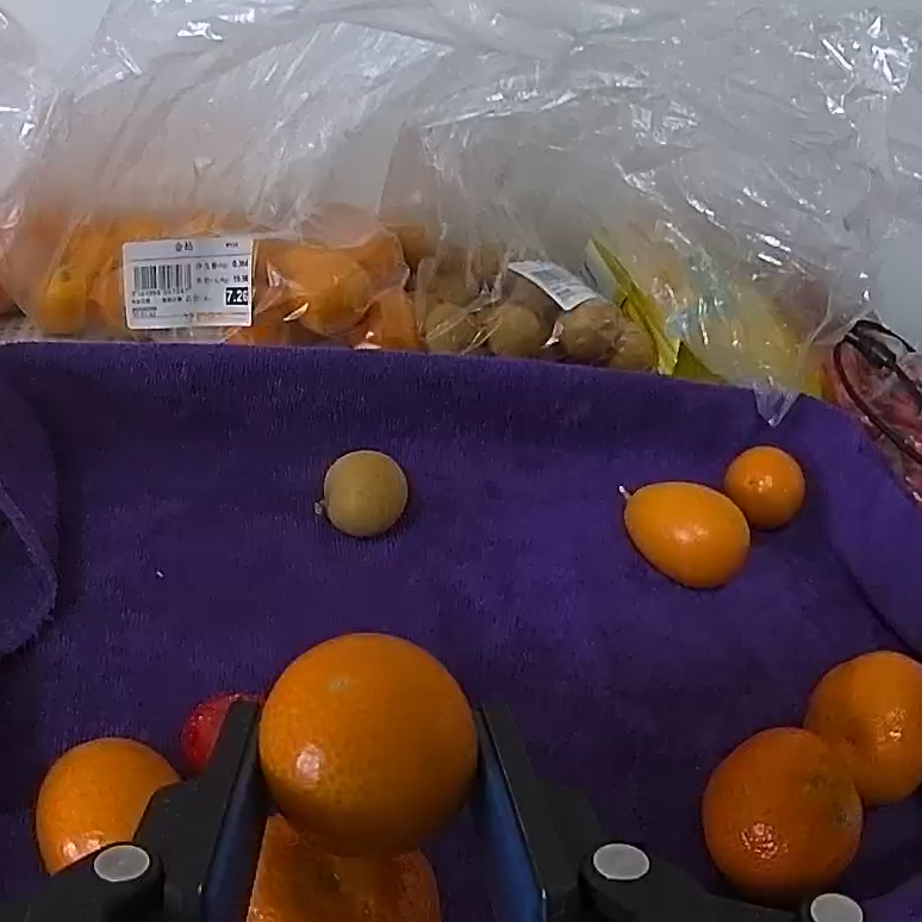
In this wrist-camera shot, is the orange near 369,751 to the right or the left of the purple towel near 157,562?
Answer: Right
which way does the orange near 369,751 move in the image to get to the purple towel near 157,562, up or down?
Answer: Up
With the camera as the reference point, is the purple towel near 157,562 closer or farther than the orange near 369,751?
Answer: Farther
